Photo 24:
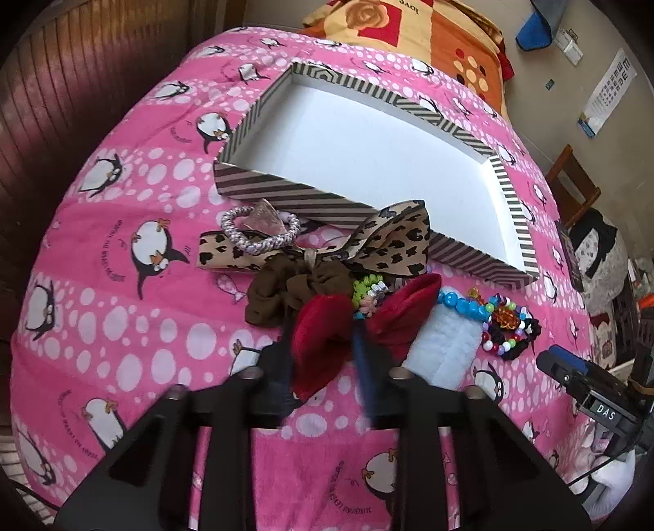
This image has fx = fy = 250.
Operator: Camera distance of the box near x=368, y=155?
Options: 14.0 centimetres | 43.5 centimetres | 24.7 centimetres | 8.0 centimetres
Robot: 24.7 centimetres
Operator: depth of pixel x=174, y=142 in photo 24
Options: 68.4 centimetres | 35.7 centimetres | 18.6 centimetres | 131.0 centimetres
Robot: 18.6 centimetres
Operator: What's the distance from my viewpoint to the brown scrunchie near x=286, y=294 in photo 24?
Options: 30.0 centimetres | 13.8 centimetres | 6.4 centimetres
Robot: 13.8 centimetres
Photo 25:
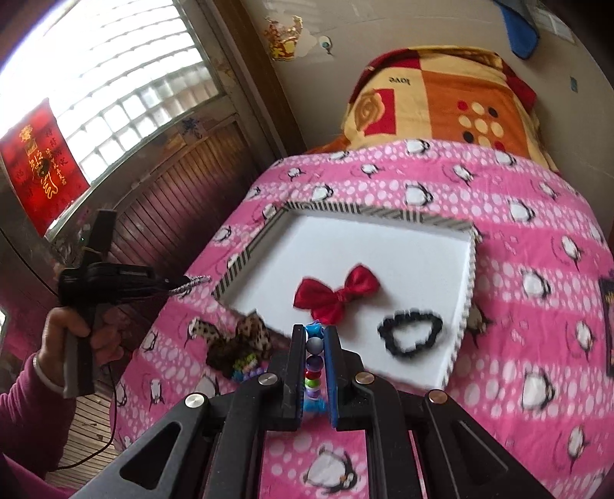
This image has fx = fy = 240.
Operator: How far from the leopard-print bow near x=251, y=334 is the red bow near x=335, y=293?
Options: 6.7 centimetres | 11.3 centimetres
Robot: 11.3 centimetres
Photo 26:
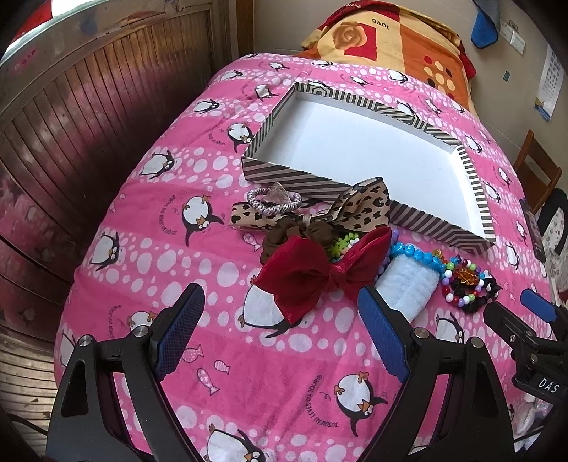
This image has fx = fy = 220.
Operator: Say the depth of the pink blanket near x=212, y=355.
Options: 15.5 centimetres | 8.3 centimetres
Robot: 15.5 centimetres
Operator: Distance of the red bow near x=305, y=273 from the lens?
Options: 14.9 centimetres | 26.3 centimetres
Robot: 14.9 centimetres
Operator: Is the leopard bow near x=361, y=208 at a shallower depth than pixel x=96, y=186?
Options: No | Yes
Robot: Yes
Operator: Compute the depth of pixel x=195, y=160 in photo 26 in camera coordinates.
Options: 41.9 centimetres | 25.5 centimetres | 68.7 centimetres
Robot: 25.5 centimetres
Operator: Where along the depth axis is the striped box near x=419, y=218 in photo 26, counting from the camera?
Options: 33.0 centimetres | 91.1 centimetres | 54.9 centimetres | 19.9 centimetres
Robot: 19.9 centimetres
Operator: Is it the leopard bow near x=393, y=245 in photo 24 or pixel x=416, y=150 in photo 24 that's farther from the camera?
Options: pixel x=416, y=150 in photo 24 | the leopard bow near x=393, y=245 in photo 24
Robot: pixel x=416, y=150 in photo 24
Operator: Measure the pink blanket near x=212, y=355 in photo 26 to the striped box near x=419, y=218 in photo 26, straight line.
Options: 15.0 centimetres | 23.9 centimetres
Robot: 23.9 centimetres
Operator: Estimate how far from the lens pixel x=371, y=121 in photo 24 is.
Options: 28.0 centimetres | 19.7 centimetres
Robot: 28.0 centimetres
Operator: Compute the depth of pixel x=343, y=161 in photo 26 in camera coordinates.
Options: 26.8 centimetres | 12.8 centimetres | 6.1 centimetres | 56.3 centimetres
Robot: 26.8 centimetres
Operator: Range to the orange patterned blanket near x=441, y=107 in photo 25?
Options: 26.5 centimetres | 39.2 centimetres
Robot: 39.2 centimetres
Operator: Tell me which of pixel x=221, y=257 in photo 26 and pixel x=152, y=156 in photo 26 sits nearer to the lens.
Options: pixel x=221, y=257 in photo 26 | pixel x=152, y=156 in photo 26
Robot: pixel x=221, y=257 in photo 26
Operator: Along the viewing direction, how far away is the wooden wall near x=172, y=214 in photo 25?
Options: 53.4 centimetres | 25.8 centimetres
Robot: 53.4 centimetres
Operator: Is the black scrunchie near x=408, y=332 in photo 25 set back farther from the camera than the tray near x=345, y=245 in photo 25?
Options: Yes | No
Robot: No
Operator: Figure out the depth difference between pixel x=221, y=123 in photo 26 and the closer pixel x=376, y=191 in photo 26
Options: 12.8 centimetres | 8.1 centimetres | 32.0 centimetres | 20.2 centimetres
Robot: 12.8 centimetres
